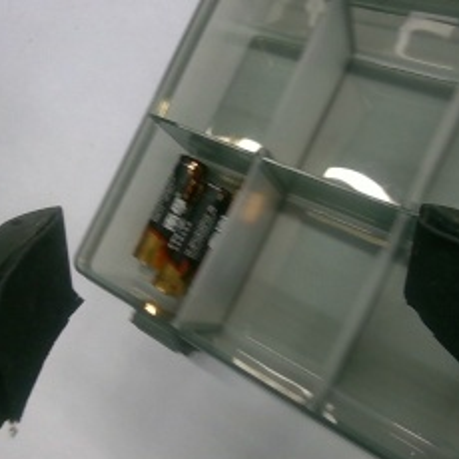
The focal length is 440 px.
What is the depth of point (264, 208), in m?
0.165
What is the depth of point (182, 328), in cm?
14.6
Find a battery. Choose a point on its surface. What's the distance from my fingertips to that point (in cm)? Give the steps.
Where the fingertips would meet: pixel (241, 264), depth ~ 11.2 cm
Battery: pixel (184, 184), depth ~ 17.7 cm
Forward = object depth - fingertip depth = 17.7 - 11.2 = 6.5 cm
Right of the fingertips ~ -1.8 cm
Down from the fingertips ~ -2.9 cm
Total distance = sqrt(forward**2 + right**2 + down**2) = sqrt(6.5**2 + (-1.8)**2 + (-2.9)**2) = 7.3 cm
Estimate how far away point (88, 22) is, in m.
0.243
